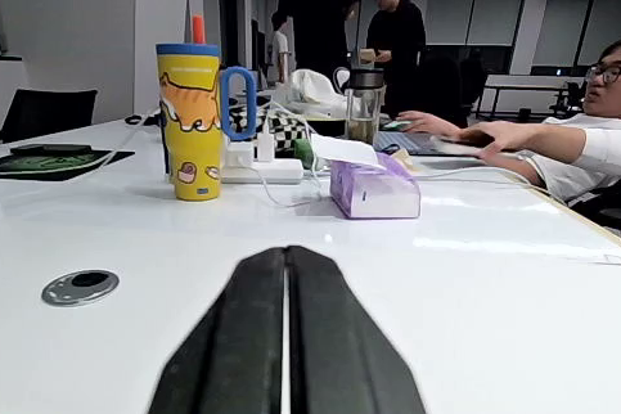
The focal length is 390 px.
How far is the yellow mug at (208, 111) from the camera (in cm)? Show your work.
Actual size: about 20.5 cm
Opposite edges: (204, 45), (214, 197)
Size in the image = sqrt((214 - 204)^2 + (197 - 45)^2) = 152 px
Depth = focal length * actual size / size in the image = 390 * 20.5 / 152 = 52.6 cm
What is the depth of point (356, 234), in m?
0.458
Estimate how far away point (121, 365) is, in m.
0.242
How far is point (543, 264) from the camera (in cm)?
38.4
